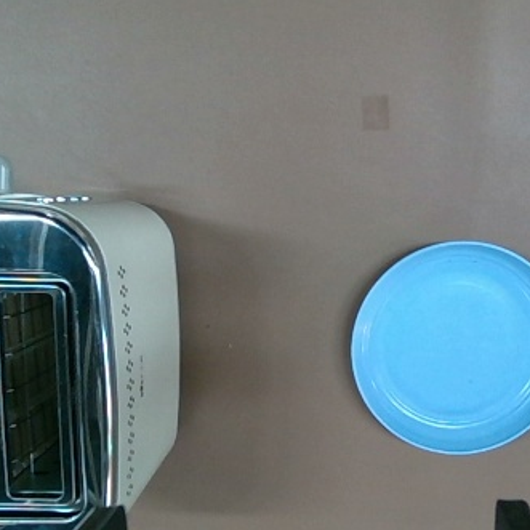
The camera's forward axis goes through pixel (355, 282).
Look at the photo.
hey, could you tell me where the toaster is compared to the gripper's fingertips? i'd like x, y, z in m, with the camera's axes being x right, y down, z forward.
(-0.174, -0.062, 0.220)
